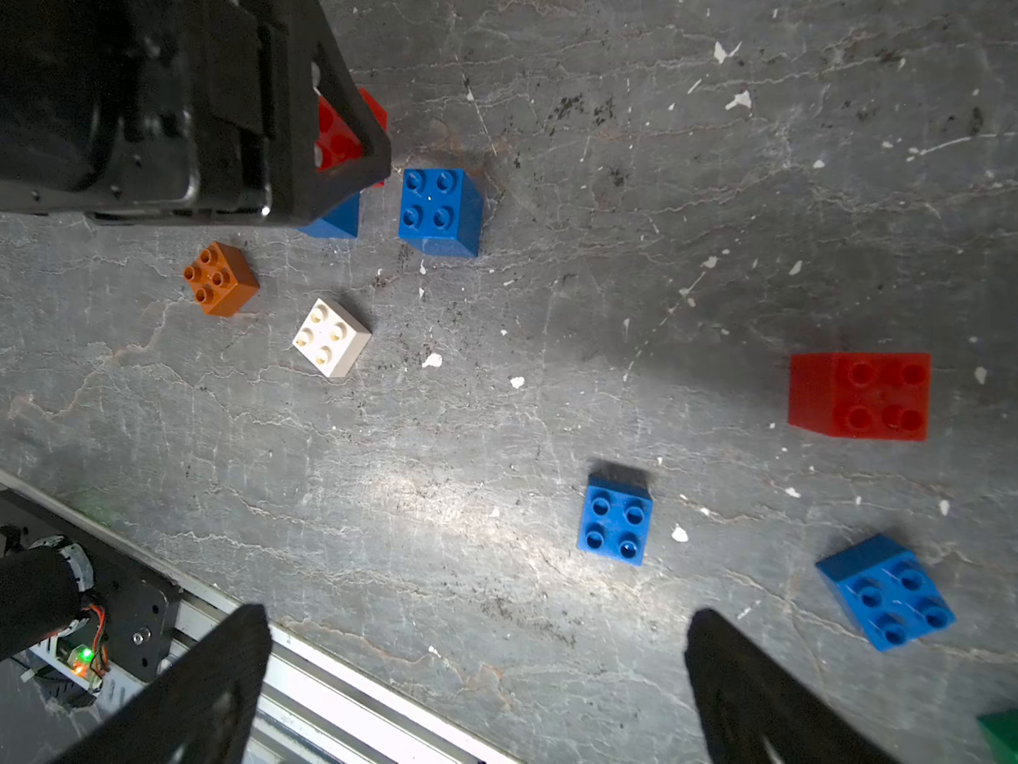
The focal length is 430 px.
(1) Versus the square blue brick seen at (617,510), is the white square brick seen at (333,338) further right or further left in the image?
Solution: left
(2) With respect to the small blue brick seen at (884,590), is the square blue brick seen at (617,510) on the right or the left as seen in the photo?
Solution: left
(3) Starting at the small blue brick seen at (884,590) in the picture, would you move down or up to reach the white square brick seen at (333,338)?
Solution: up
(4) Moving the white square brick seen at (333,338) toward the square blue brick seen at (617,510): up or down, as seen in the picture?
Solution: down
